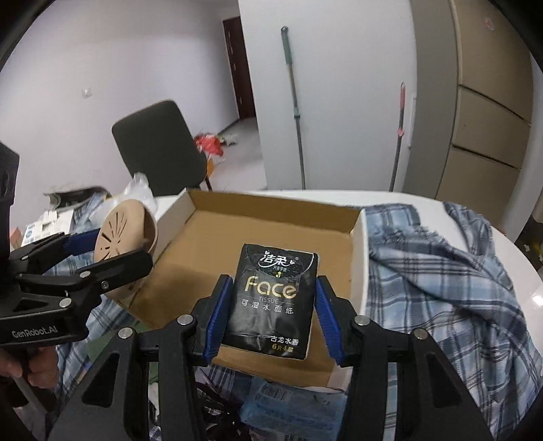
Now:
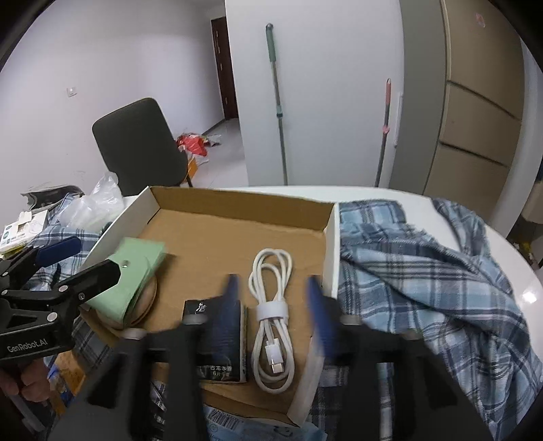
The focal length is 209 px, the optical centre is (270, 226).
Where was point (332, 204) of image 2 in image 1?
[359, 210]
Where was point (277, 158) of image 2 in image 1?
[294, 159]
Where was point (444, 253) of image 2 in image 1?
[452, 252]
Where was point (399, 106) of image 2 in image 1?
[413, 107]
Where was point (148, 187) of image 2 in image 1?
[186, 191]
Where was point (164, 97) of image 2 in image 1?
[180, 98]
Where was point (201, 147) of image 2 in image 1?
[218, 147]
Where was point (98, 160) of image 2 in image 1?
[115, 160]
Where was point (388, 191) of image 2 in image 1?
[405, 195]
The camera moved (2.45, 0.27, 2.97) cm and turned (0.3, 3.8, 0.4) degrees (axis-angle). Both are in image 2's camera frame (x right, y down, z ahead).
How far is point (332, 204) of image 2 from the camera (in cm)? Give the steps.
Same point in image 1: (359, 210)
Lens distortion: too large to triangulate
Estimated depth ≈ 19.1 cm
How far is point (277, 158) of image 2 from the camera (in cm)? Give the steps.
Same point in image 1: (294, 159)
Lens distortion: small
Corrected for the turn = (294, 159) rotated by (-0.3, -3.8, -0.4) degrees = (280, 160)
Shift in x = 280 - 277 = 3 px, too small to triangulate
Estimated depth ≈ 125.4 cm
